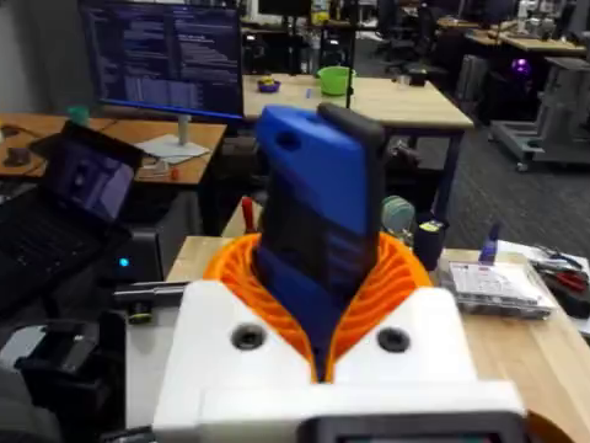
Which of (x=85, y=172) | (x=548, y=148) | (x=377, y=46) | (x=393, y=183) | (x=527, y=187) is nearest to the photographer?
(x=85, y=172)

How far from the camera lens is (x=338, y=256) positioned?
16.6 cm

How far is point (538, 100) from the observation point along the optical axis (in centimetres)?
542.8

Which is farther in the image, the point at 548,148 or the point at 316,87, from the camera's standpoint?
the point at 548,148

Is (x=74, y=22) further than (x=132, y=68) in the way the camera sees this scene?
Yes

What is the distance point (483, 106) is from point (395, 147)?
121.67 inches

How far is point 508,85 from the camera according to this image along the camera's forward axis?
5.367m

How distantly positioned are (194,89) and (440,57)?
6.160 meters

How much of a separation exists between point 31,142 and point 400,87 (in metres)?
2.413

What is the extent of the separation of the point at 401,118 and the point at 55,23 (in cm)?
251.4

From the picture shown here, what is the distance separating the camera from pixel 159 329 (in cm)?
39.7

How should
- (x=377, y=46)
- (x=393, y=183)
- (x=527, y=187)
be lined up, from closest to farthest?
(x=393, y=183) < (x=527, y=187) < (x=377, y=46)

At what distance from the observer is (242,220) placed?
1.283 metres

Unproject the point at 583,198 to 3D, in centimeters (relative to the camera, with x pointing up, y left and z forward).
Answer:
(19.4, -245.7, 376.4)

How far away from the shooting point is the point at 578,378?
0.726 m

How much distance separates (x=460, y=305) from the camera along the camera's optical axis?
857 mm

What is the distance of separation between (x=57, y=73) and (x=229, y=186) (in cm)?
158.2

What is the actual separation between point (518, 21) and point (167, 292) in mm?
6851

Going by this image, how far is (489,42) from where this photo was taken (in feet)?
19.614

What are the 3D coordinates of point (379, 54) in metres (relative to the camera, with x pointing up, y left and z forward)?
(2.723, -1.375, 7.267)

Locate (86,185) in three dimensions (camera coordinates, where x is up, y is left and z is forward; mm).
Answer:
(84, 482, 1052)

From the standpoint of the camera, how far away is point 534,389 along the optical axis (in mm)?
705

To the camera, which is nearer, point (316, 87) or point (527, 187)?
point (316, 87)
